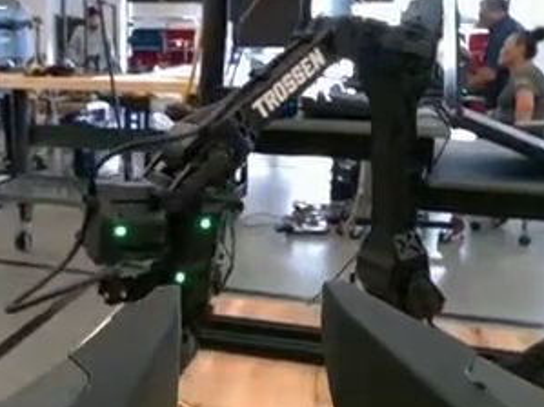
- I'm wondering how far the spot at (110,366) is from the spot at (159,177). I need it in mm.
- About 501 mm apart.
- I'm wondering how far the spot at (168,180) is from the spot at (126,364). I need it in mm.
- About 487 mm apart.
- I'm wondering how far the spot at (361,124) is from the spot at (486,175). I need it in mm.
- About 218 mm apart.
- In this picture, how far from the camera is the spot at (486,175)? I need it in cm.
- I'd say 100.2 cm.
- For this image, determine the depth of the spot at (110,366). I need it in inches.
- Close to 2.7 in.
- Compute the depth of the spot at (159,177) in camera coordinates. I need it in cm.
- I'd estimate 56.1 cm.
